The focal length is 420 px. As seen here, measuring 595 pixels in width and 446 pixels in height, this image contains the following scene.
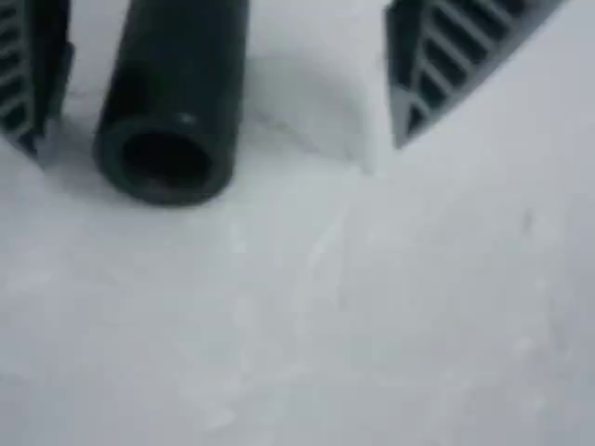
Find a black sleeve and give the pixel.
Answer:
[178, 74]

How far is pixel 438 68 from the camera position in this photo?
98 mm
